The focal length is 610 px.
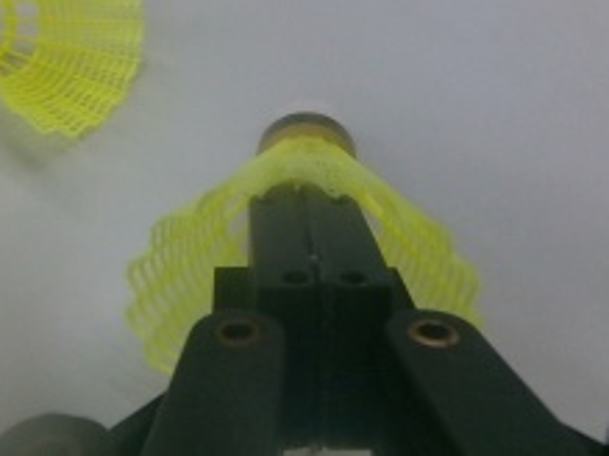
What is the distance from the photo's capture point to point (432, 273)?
5.89 inches

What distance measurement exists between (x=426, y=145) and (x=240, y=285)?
0.114m

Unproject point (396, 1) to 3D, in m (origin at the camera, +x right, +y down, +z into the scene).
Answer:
(0.035, -0.086, 0.230)

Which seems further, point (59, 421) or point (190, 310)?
point (190, 310)

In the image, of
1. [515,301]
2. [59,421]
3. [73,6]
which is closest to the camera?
[59,421]

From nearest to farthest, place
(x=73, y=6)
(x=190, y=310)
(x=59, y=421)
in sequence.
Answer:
1. (x=59, y=421)
2. (x=190, y=310)
3. (x=73, y=6)

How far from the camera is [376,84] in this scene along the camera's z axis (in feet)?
0.664

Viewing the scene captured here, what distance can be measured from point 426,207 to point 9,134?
12.8 centimetres

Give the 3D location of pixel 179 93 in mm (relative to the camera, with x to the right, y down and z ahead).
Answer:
(-41, -44, 194)

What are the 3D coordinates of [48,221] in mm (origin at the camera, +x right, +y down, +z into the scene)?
(-71, -2, 161)

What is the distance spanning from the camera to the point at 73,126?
0.581ft

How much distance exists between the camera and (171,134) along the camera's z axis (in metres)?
0.183

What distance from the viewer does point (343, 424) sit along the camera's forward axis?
83 mm

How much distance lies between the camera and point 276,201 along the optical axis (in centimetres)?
11.5

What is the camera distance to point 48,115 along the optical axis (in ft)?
0.572

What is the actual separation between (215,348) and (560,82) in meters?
0.180

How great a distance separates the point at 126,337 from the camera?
0.140 m

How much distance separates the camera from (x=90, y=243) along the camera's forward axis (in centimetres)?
15.8

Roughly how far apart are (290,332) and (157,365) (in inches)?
2.59

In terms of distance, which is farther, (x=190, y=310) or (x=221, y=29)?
(x=221, y=29)

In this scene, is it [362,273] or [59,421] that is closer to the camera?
[59,421]

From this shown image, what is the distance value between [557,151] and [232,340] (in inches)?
5.94
